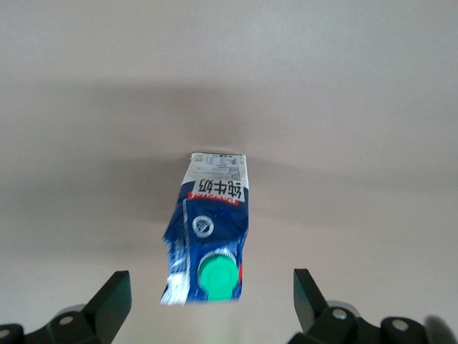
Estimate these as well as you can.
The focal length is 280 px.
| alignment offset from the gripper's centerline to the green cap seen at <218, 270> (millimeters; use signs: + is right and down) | [2, 21] |
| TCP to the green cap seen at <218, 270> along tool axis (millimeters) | 47 |
